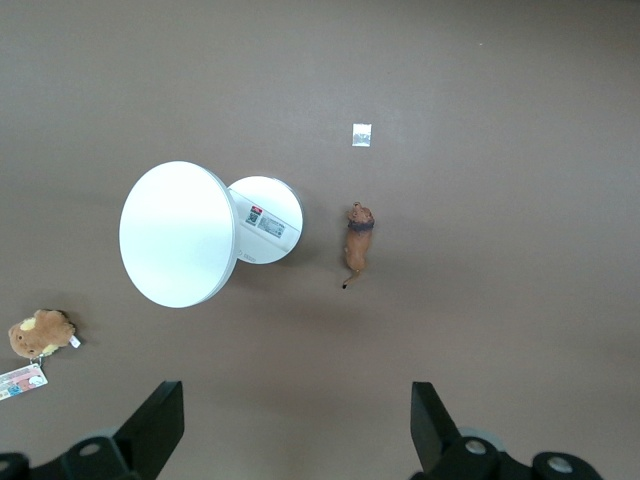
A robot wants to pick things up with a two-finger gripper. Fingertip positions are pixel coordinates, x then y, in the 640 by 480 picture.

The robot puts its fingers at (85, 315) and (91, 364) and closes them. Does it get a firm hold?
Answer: No

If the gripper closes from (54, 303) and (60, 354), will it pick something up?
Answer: Yes

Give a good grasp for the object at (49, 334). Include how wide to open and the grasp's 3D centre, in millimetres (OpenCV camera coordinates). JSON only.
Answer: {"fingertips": [[32, 306], [65, 353]], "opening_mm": 82, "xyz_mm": [-403, 126, 565]}

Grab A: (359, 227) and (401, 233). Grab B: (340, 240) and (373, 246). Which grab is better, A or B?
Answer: B

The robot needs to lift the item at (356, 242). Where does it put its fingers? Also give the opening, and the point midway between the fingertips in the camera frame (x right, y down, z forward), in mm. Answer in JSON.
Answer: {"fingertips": [[340, 232], [377, 232]], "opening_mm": 48, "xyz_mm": [47, -16, 509]}

